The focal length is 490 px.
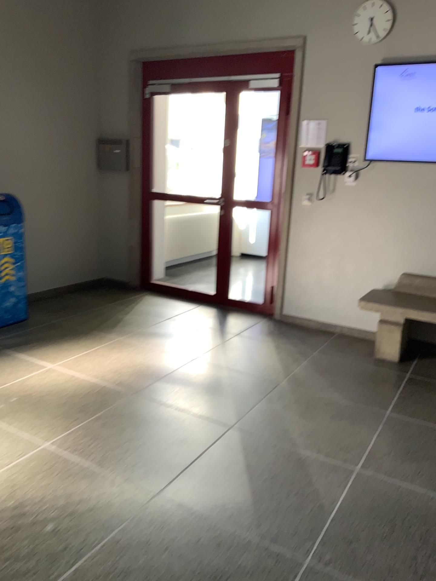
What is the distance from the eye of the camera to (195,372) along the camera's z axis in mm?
3385

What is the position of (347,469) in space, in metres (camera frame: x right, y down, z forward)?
(0.62, 0.87, 2.35)

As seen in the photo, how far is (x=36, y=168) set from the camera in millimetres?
4746

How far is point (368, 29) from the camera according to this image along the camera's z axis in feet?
12.3

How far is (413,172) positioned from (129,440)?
2.91 meters

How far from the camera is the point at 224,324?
444 cm

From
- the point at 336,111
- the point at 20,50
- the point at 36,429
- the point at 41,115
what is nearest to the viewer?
the point at 36,429

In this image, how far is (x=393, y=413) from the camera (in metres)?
2.92

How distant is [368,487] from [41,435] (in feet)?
5.36

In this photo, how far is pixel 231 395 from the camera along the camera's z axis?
3.07m

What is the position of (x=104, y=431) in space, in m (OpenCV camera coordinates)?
(-0.61, 0.76, 2.59)

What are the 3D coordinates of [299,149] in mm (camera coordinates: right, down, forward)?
(701, -1207, 4230)

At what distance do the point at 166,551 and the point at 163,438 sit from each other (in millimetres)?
771

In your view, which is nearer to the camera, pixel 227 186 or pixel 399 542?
pixel 399 542

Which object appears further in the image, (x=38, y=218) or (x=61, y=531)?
(x=38, y=218)

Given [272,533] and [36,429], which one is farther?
[36,429]

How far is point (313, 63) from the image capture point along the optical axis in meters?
4.04

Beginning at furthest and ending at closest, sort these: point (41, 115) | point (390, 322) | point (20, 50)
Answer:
point (41, 115) → point (20, 50) → point (390, 322)

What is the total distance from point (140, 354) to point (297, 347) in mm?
1264

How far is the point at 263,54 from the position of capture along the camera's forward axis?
14.0 ft

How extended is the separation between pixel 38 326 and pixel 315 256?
8.12ft

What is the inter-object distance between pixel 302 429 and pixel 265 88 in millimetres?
3088

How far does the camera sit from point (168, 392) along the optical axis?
10.0 ft
